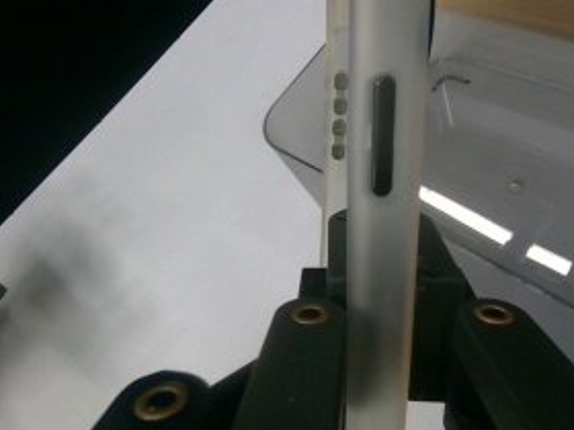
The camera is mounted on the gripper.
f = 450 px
What's the range from the camera to the spot at pixel [121, 164]? No need to be exact. Reply in plain English.
0.45 metres.
What's the range from the camera to the spot at pixel [564, 78]? No need to be exact. Reply in plain English.
0.29 metres.
What's the range from the camera to the spot at pixel [126, 105]? No need to be exact. Reply in plain English.
0.49 metres.
What's the range from the camera to the spot at pixel [386, 95]? No need to be exact. Reply in plain English.
0.07 metres.
What's the range from the camera to the spot at pixel [331, 361]? No need to be exact. Reply in plain English.
0.06 metres.
